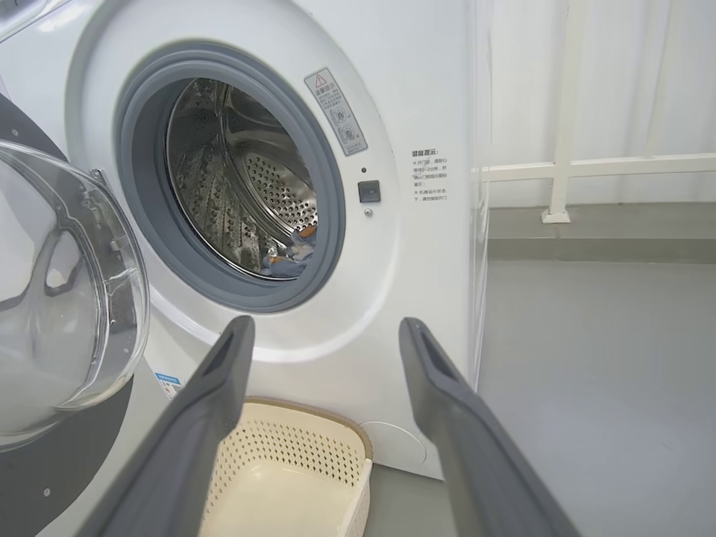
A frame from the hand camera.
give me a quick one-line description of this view A gripper is pointed at an open white front-load washing machine with some fabric in the drum, a cream basket on the floor in front, and a white railing off to the right.
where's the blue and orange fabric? inside the washing machine drum
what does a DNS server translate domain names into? IP addresses
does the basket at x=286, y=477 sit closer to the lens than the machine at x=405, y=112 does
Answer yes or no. no
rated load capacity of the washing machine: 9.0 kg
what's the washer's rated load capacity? 9.0 kg
